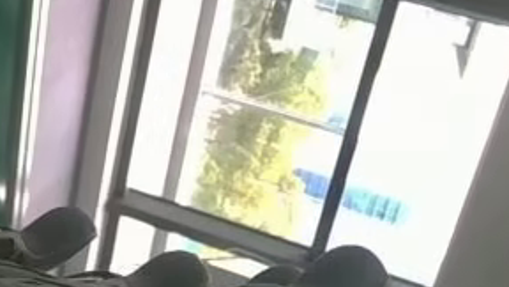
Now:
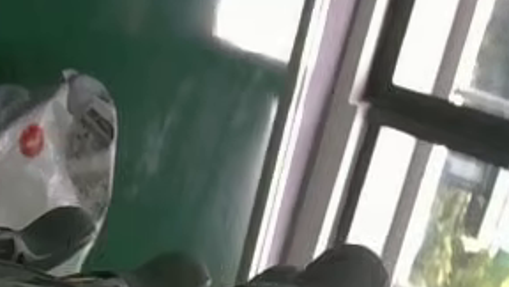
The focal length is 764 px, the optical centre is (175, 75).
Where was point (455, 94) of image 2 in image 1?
out of view
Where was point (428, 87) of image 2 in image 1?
out of view
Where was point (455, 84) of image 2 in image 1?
out of view
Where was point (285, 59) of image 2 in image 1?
out of view
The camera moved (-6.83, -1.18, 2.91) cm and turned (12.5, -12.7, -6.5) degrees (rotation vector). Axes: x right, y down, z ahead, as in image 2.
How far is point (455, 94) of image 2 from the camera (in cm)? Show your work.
Match in image 1: out of view, so can't triangulate
Estimated depth ≈ 300.5 cm
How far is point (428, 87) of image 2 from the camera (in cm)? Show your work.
Match in image 1: out of view, so can't triangulate
Estimated depth ≈ 305.5 cm
